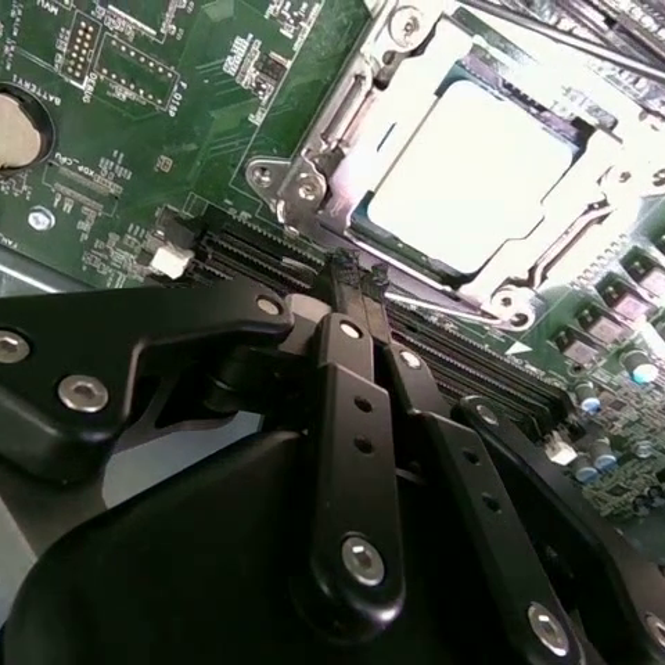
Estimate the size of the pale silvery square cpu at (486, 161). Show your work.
Actual size ≈ 4.4 cm
Endpoints: (422, 251), (523, 110)
Apparent size = √((523 − 422)² + (251 − 110)²) = 173 px
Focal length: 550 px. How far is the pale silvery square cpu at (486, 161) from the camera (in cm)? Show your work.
Depth = focal length × actual size / apparent size = 550 × 4.4 / 173 = 14.0 cm
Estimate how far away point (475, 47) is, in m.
0.129
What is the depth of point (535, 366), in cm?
19.0
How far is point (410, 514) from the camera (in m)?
0.084
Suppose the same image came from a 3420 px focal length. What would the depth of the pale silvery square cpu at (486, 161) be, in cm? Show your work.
Depth = focal length × actual size / apparent size = 3420 × 4.4 / 173 = 87.0 cm
